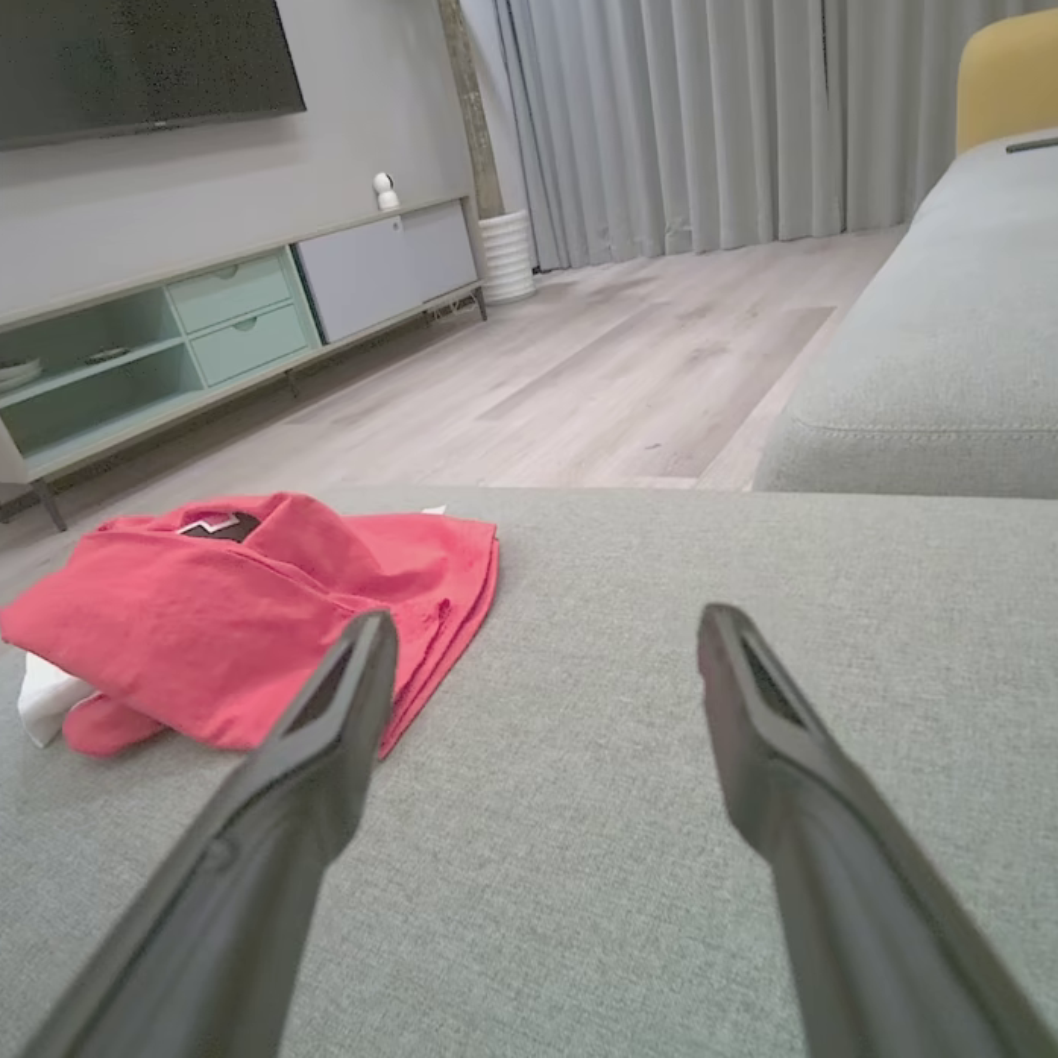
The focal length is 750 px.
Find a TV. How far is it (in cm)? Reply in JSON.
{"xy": [59, 53], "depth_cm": 190.1}
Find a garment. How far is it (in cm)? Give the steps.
Location: (195, 623)
Opposite edges: (0, 624), (478, 624)
Span in the image = 478 - 0 = 478 px
Actual span ≈ 19.9 cm
Depth = focal length × actual span / span in the image = 750 × 19.9 / 478 = 31.2 cm
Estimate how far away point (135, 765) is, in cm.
30.6
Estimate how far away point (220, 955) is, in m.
0.061
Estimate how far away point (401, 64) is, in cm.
310.3
